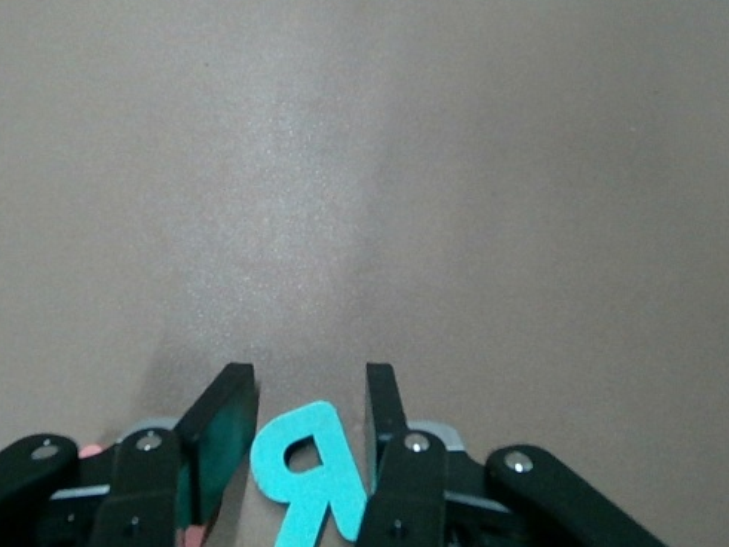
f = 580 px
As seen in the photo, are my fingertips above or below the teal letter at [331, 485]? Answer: In the photo, the fingertips are above the teal letter at [331, 485].
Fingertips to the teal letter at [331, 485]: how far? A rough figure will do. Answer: That's about 0.02 meters.
